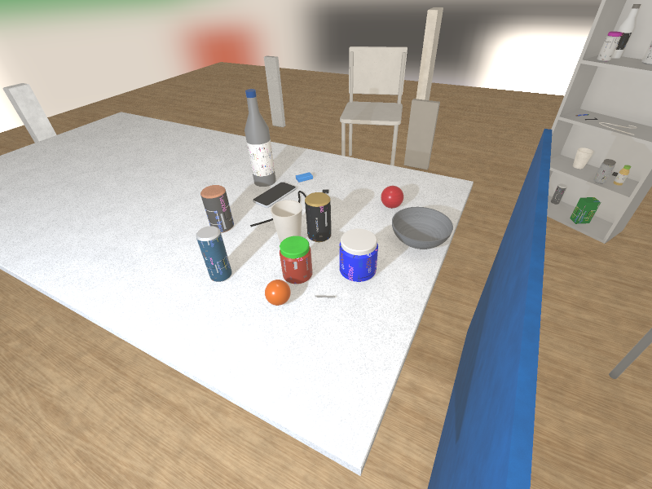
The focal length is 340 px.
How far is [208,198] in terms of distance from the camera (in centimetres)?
89.9

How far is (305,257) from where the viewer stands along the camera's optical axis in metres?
0.766

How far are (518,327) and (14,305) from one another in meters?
2.326

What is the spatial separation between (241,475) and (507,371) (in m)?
1.069

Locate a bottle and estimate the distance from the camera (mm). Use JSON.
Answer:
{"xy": [258, 143], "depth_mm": 1074}

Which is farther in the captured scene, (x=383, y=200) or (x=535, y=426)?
(x=535, y=426)

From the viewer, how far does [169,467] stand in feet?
3.915

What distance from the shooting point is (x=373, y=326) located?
0.711m

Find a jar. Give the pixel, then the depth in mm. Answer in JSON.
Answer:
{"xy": [296, 259], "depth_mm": 759}

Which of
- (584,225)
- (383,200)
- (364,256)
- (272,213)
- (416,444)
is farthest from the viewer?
(584,225)

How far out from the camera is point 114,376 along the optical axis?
1.465 meters

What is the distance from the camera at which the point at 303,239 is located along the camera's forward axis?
2.584 feet

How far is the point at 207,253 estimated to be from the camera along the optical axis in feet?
2.503

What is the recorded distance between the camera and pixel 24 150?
1474 millimetres

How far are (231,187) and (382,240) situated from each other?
571mm

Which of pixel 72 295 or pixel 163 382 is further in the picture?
pixel 163 382

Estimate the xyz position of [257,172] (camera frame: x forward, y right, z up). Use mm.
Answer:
(1139, -229, 240)

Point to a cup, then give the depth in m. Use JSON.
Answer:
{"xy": [287, 223], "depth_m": 0.853}

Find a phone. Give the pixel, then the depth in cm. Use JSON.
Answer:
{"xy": [274, 195], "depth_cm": 111.0}

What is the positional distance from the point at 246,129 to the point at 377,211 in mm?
478

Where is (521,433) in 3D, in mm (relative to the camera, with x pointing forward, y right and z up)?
(360, 205, -198)
